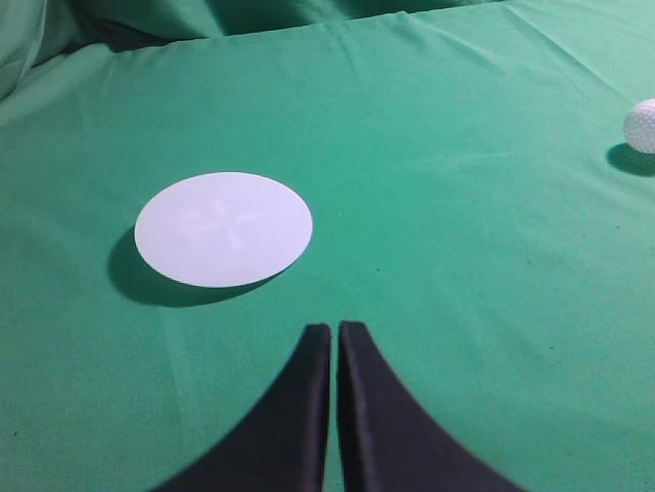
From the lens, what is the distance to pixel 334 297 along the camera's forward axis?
11.63 inches

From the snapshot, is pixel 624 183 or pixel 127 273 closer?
pixel 127 273

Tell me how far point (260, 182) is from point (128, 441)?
7.88 inches

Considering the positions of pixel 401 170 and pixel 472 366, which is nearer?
pixel 472 366

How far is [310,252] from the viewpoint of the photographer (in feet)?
1.07

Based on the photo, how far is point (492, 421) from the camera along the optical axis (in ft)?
0.76

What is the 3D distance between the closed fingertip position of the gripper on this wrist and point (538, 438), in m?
0.15

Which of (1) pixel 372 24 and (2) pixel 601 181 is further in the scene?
(1) pixel 372 24

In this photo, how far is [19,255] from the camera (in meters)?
0.34

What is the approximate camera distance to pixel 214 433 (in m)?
0.24

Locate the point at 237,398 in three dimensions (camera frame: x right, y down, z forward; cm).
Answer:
(-4.4, 8.3, 24.9)

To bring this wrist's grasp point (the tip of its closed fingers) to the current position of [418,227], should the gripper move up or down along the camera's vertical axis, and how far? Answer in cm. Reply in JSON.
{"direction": "up", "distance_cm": 3.3}

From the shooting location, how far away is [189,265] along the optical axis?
1.023 feet

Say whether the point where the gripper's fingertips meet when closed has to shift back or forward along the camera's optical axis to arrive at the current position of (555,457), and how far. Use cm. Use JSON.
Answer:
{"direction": "forward", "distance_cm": 9.7}

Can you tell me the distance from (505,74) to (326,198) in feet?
0.85

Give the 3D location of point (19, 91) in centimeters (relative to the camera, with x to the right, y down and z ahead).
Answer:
(-32.3, -14.4, 53.4)

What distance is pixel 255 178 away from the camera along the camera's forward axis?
0.38 metres

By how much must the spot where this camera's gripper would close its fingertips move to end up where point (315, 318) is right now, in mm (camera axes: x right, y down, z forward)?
(-9, 19, 164)

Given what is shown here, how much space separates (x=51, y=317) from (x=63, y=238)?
0.07m

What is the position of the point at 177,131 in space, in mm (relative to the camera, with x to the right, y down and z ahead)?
(-138, -89, 464)

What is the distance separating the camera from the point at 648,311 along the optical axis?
0.895 feet

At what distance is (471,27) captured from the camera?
61.3 cm

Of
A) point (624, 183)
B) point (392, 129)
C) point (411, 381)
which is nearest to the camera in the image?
point (411, 381)

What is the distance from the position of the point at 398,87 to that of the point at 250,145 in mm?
167

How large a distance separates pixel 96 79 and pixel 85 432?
444 millimetres

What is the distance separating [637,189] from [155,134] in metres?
0.39

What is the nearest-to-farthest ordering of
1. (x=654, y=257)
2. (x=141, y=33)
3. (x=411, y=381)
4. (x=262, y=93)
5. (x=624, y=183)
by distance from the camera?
(x=411, y=381)
(x=654, y=257)
(x=624, y=183)
(x=262, y=93)
(x=141, y=33)
